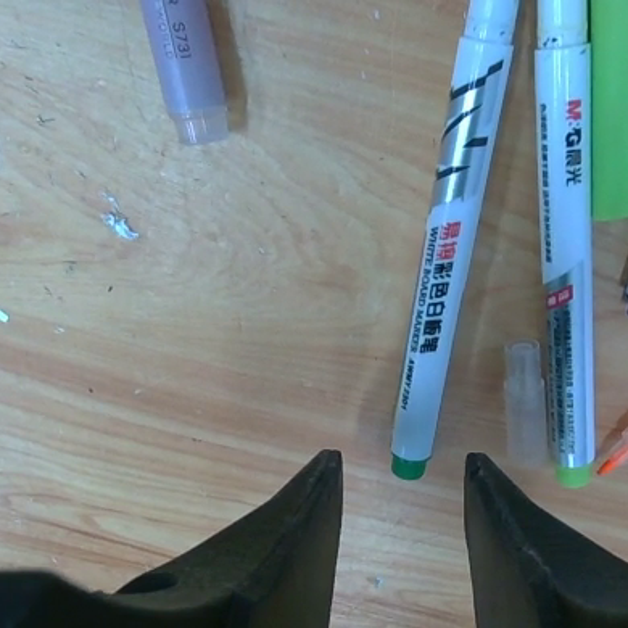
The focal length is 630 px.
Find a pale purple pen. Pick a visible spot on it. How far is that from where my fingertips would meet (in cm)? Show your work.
Where the fingertips would meet: pixel (380, 465), depth ≈ 14.9 cm
Pale purple pen: pixel (177, 24), depth ≈ 10.9 cm
Forward = object depth − fingertip depth = 10.9 − 14.9 = -4.0 cm
Right of the fingertips ≈ -3.4 cm
Down from the fingertips ≈ -8.2 cm
Distance = √(forward² + right² + down²) = √((-4.0)² + (-3.4)² + (-8.2)²) = 9.7 cm
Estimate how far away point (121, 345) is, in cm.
15.4
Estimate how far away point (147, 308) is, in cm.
14.9
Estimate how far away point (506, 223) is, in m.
0.134
